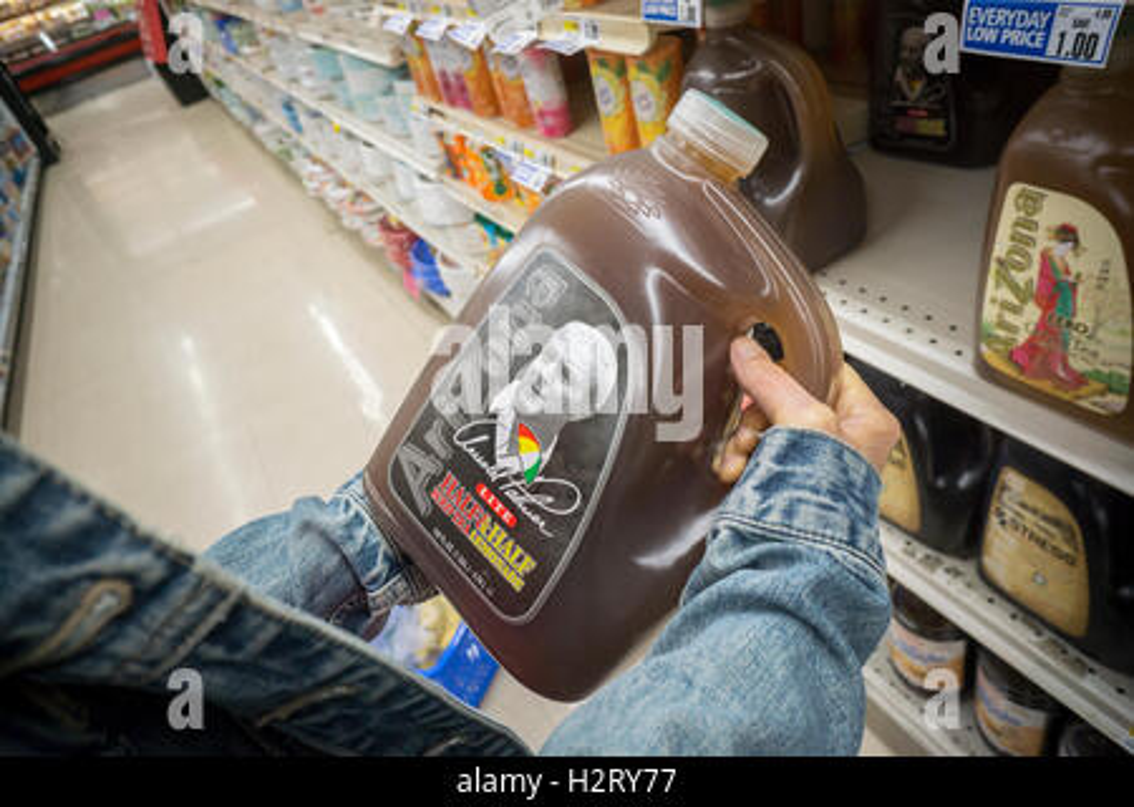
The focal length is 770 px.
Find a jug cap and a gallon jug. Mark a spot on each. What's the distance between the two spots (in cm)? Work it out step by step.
Jug cap: at (719, 132), depth: about 35.2 cm
Gallon jug: at (598, 404), depth: about 35.4 cm
Difference in the image plane: about 13.6 cm
Depth difference = 35.4 - 35.2 = 0.2 cm
Straight-line distance = sqrt(difference in the image plane^2 + depth difference^2) = sqrt(13.6^2 + 0.2^2) = 13.6 cm
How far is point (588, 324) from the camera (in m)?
0.361
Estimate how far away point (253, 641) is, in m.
0.227
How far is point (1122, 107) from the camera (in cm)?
29.4
